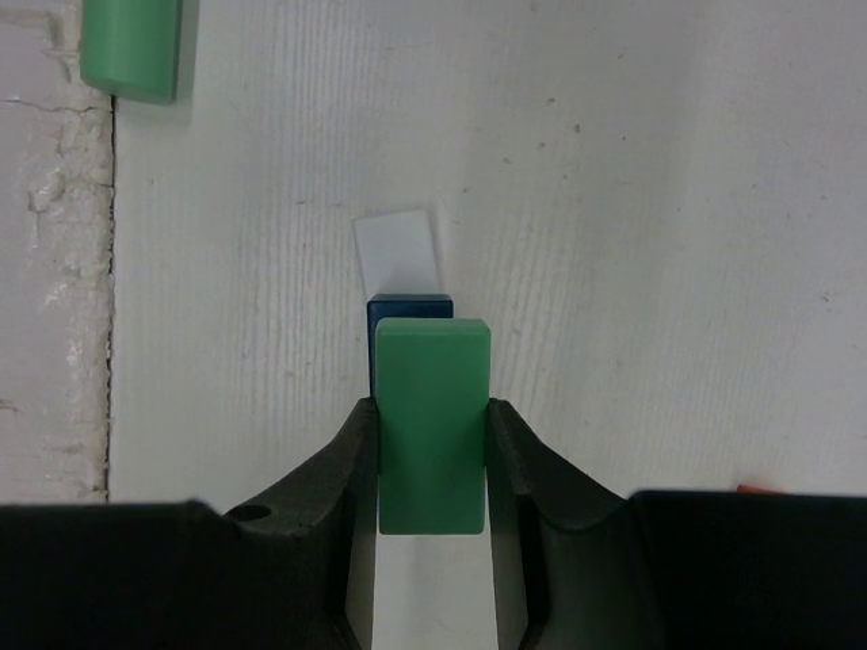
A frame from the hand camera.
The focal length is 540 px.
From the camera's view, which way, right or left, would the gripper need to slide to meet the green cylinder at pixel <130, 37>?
Left
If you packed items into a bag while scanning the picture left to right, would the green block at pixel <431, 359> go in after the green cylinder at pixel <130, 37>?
Yes
